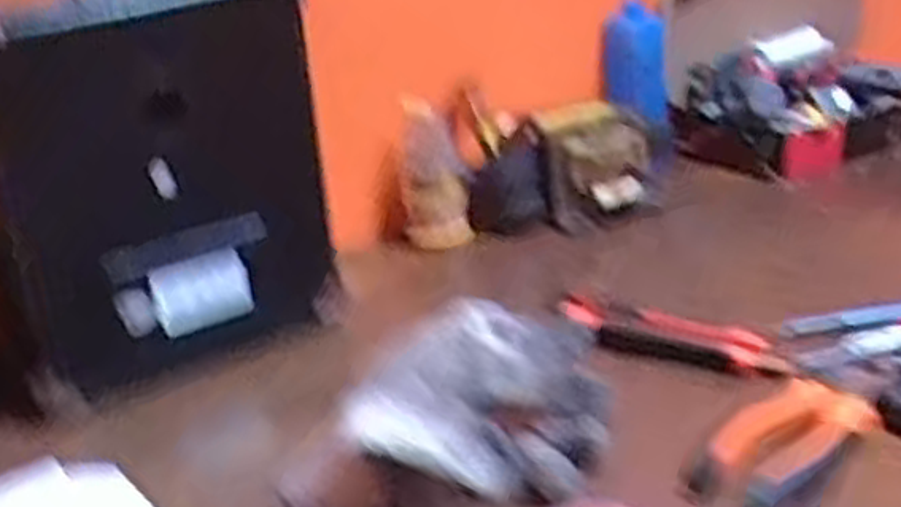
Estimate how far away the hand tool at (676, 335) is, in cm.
66.4
